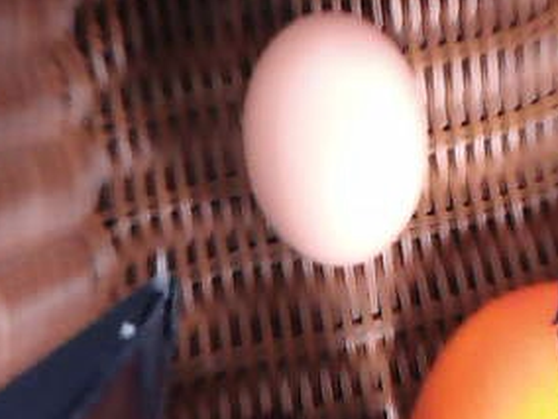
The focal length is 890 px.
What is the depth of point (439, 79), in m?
0.24
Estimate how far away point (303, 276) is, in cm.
23.6
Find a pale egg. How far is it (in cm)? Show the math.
Location: (336, 107)
Edges: (335, 14), (335, 264)
Apparent size = 264 - 14 = 250 px
Actual size ≈ 5.8 cm
Distance from the camera = focal length · actual size / apparent size = 890 · 5.8 / 250 = 20.6 cm
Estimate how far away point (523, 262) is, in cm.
24.8
